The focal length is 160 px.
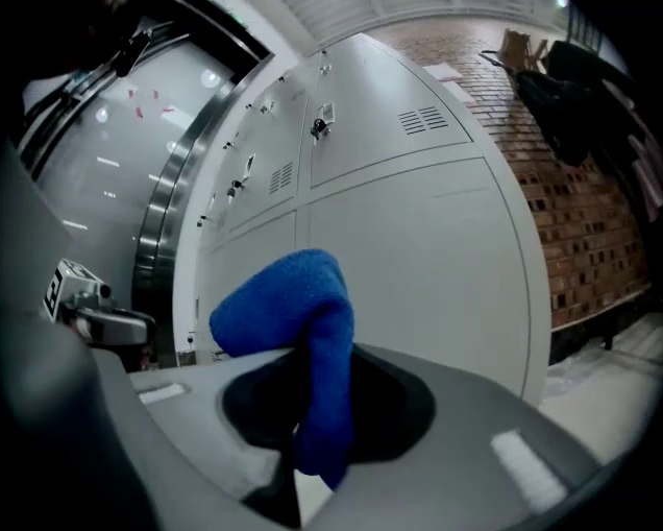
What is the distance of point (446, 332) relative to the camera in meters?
0.13

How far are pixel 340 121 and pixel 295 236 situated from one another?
25.9 centimetres

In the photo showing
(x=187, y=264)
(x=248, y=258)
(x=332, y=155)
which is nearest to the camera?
(x=332, y=155)

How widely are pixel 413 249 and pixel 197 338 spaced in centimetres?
72.1

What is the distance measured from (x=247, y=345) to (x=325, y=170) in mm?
272

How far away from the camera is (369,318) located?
175mm

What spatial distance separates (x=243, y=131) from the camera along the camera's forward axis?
605mm

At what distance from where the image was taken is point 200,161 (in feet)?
1.84

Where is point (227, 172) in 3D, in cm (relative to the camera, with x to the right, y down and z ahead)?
(-43.8, -39.3, 53.8)

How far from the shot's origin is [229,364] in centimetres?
5.9

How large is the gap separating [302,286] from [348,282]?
113 millimetres

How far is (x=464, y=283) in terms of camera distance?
130 mm

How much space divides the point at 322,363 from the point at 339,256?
5.64 inches

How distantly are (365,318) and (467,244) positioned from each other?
139mm

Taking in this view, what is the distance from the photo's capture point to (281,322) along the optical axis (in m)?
0.08

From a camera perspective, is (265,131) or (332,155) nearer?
(332,155)

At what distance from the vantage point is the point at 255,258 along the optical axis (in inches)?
12.00

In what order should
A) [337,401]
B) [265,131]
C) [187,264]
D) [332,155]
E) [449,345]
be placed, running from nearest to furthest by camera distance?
[337,401] < [449,345] < [332,155] < [265,131] < [187,264]

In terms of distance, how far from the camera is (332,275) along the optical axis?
9.7cm

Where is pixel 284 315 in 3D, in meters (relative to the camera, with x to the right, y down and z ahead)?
(-0.027, 0.028, 0.084)

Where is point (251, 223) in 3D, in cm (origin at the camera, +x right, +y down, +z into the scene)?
(-18.5, -9.7, 33.6)

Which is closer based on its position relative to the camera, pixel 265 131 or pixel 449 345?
pixel 449 345

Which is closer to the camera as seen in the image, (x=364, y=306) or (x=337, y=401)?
(x=337, y=401)
